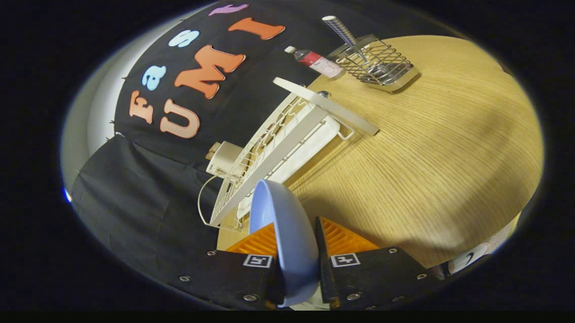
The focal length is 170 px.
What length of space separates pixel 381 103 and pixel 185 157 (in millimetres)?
1141

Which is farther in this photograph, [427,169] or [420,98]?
[420,98]

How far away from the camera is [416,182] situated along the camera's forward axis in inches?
4.18

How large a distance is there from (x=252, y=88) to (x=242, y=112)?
155 mm

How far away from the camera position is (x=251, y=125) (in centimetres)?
84.6

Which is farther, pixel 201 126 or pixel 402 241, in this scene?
pixel 201 126

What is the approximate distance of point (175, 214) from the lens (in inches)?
32.36

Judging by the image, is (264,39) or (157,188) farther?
(157,188)

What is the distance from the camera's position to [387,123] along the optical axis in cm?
16.9

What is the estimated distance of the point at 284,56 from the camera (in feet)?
1.977

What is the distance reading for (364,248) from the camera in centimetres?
8.6

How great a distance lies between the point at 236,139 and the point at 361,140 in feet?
2.667

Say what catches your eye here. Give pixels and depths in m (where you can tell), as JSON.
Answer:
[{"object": "small bottle", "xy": [315, 60], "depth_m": 0.380}, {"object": "spoon", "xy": [343, 33]}, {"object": "white dish rack", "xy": [282, 140]}, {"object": "blue plate", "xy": [284, 226]}, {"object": "white box", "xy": [223, 158], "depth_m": 0.651}, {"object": "wire basket", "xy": [376, 64]}]

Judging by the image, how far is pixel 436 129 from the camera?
103 mm

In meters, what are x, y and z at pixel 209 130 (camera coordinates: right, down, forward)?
(-0.442, -0.202, 0.858)

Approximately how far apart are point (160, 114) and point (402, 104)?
1.137 meters

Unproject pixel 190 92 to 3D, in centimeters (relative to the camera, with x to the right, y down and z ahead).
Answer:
(-51.6, -41.5, 70.1)

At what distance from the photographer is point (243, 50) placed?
0.573 m
